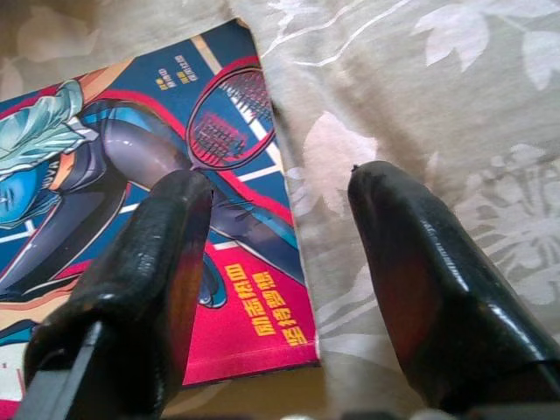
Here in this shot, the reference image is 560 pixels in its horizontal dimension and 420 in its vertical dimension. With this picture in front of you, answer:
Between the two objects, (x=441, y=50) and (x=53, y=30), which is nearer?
(x=441, y=50)

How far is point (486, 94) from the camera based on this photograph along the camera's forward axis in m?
0.13

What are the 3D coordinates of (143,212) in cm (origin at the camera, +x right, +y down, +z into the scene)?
(-2.6, 0.1, 6.9)

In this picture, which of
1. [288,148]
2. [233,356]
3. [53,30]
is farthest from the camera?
[53,30]

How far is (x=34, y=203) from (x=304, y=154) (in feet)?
0.38

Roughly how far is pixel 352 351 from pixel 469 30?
0.442ft

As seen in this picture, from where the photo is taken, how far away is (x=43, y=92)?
0.17 m

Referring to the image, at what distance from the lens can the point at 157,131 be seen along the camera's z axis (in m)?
0.15

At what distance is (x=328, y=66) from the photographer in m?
0.15

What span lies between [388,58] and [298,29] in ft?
0.14

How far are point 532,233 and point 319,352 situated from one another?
79mm

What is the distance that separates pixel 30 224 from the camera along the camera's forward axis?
0.15 metres

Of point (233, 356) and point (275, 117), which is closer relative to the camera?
point (233, 356)

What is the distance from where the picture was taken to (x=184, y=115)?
0.15 metres

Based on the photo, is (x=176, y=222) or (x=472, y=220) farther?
(x=472, y=220)

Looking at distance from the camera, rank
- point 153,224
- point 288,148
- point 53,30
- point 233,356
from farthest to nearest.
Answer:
point 53,30, point 288,148, point 233,356, point 153,224

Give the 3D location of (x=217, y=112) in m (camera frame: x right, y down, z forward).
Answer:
(-0.025, -0.039, 0.149)

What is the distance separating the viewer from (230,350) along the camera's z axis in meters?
0.11

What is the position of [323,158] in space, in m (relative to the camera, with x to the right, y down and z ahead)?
(0.018, -0.018, 0.137)

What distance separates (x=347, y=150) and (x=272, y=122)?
0.108 ft

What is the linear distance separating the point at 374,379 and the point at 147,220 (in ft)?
0.29

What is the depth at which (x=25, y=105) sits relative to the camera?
0.555 feet

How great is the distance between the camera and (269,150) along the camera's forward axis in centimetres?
14.0
